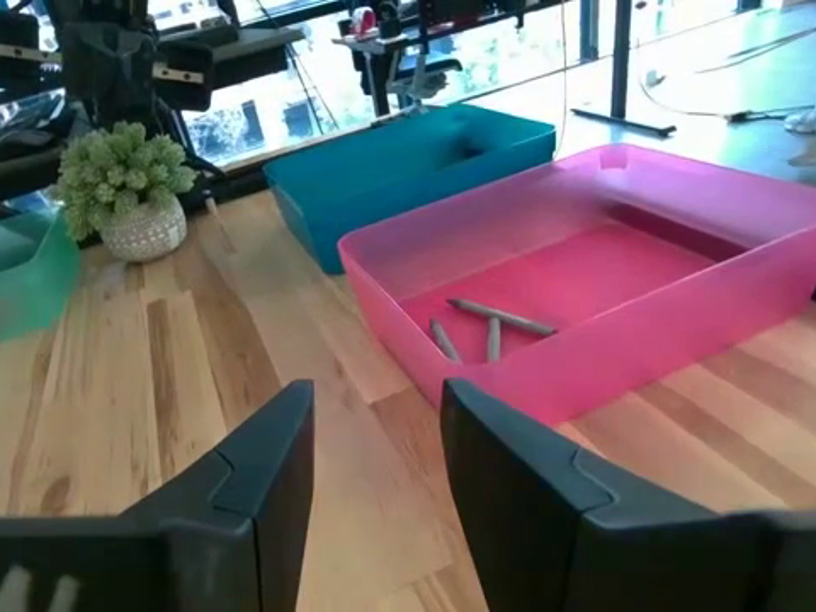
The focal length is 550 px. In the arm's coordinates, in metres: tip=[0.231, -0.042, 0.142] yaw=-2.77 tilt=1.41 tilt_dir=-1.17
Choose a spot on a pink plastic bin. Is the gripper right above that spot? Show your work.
Pink plastic bin: at (658, 252)
Spot straight below the gripper: below the picture
Offset right in the picture ≈ 0.211 m
Offset up in the picture ≈ 0.294 m
Picture right, in the arm's axes = (cos(yaw), sin(yaw)) = (cos(-2.77), sin(-2.77)) = (-0.932, -0.363)
Picture up, in the arm's axes = (-sin(yaw), cos(yaw)) = (0.363, -0.932)
Move = offset right * picture right + offset up * picture up = 0.211 * (-0.932, -0.363) + 0.294 * (0.363, -0.932) = (-0.090, -0.351) m
Target = tip + move = (0.231, -0.042) + (-0.090, -0.351) = (0.141, -0.393) m
Length of the move = sqrt((-0.090)^2 + (-0.351)^2) = 0.362 m
Lined up (within 0.02 m)? 0.362 >= 0.02, so no
